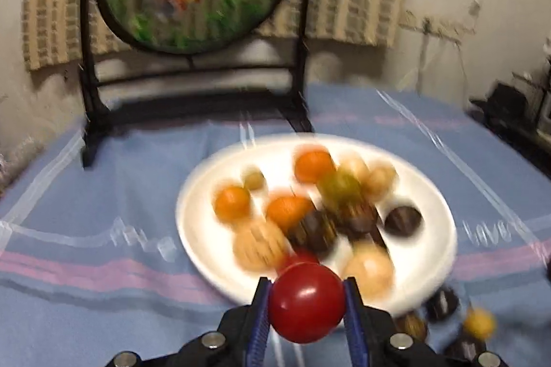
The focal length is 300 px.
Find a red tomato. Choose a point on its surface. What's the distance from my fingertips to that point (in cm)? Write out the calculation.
Where the fingertips would meet: pixel (304, 286), depth ≈ 13.1 cm
Red tomato: pixel (306, 300), depth ≈ 10.4 cm
Ahead = object depth - fingertip depth = 10.4 - 13.1 = -2.7 cm
Right of the fingertips ≈ 0.1 cm
Down from the fingertips ≈ -0.2 cm
Distance = sqrt(ahead^2 + right^2 + down^2) = sqrt((-2.7)^2 + 0.1^2 + (-0.2)^2) = 2.7 cm
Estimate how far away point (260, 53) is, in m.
0.979
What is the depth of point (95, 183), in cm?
30.6
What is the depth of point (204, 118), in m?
0.470
